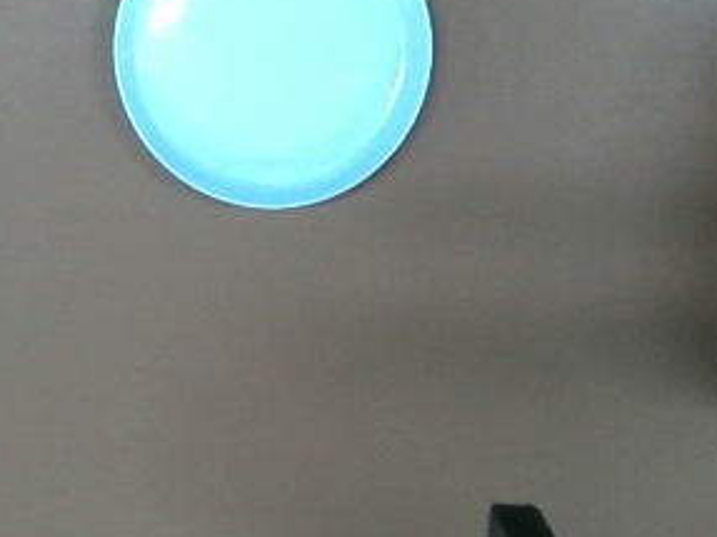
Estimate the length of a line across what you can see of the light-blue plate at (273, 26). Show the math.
Actual size ≈ 18.4 cm
Opposite edges: (116, 48), (430, 48)
Size in pixels = 430 - 116 = 314 px
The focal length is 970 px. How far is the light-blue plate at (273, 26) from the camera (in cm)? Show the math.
Depth = focal length * actual size / size in pixels = 970 * 18.4 / 314 = 56.8 cm
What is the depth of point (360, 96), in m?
0.58
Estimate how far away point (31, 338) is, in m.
0.60
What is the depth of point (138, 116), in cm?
57.0
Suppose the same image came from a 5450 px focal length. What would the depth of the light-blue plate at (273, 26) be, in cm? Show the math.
Depth = focal length * actual size / size in pixels = 5450 * 18.4 / 314 = 319.4 cm
